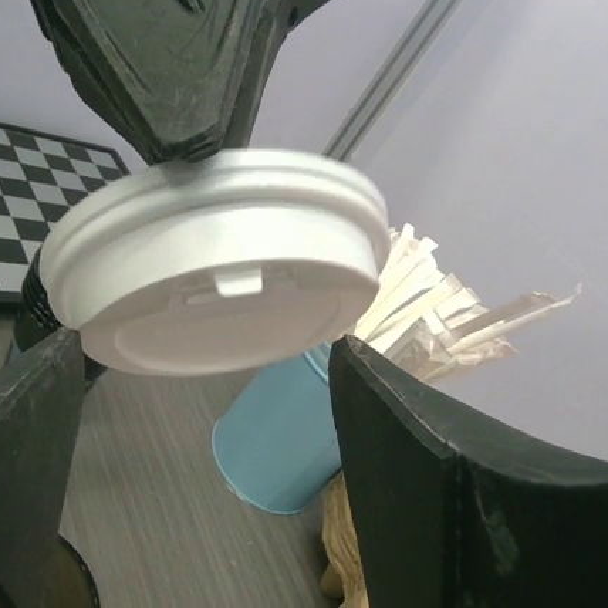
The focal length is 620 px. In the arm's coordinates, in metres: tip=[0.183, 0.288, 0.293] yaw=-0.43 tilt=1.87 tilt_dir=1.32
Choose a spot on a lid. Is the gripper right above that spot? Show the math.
Lid: at (213, 259)
Spot straight below the gripper: (204, 349)
Offset right in the picture ≈ -0.015 m
Offset up in the picture ≈ -0.018 m (as if seen from straight overhead; perspective puts the point's pixel above the landing spot)
Picture right, in the arm's axes = (cos(yaw), sin(yaw)) = (cos(-0.43), sin(-0.43)) = (0.909, -0.417)
Picture up, in the arm's axes = (-sin(yaw), cos(yaw)) = (0.417, 0.909)
Move = offset right × picture right + offset up × picture up = -0.015 × (0.909, -0.417) + (-0.018) × (0.417, 0.909) = (-0.021, -0.010) m
New position = tip + move = (0.183, 0.288) + (-0.021, -0.010) = (0.162, 0.278) m
Length of the move = √((-0.021)² + (-0.010)²) = 0.023 m
Lined up (within 0.02 m)? 0.023 ≥ 0.02, so no
